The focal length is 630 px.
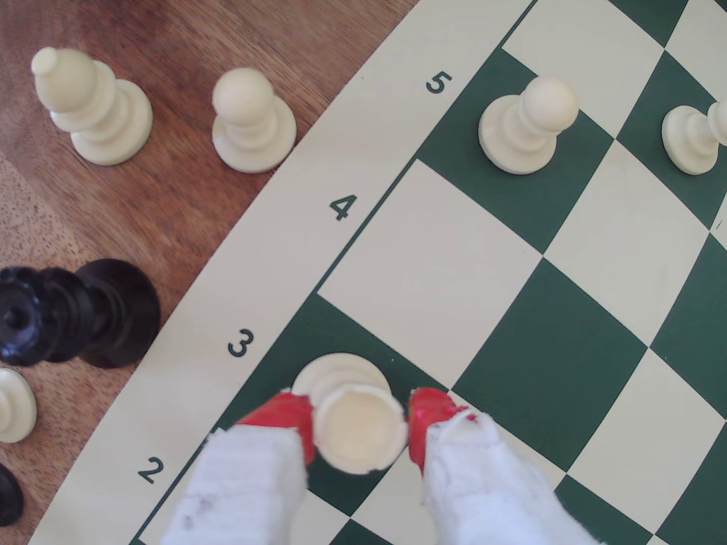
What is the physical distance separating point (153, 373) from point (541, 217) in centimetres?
9.3

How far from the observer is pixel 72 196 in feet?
0.43

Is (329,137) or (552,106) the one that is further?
(329,137)

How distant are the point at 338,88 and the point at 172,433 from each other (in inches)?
3.38

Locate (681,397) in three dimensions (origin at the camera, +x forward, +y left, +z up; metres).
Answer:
(0.137, -0.081, -0.032)

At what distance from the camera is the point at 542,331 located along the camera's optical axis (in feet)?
0.44

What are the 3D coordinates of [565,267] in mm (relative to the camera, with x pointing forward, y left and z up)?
(136, -46, 1)

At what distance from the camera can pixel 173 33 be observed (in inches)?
5.27

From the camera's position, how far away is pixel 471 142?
13.6 cm

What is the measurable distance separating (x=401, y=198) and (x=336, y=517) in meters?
0.07

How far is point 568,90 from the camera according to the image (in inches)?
4.27

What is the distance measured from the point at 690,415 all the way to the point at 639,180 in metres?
0.06

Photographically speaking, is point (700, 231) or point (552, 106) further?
point (700, 231)

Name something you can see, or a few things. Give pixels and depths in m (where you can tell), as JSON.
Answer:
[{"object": "white rook", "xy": [354, 419]}, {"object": "board", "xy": [577, 325], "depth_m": 0.136}]

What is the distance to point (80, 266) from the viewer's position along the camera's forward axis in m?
0.13

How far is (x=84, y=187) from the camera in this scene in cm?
13.1

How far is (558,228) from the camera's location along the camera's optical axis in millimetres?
137
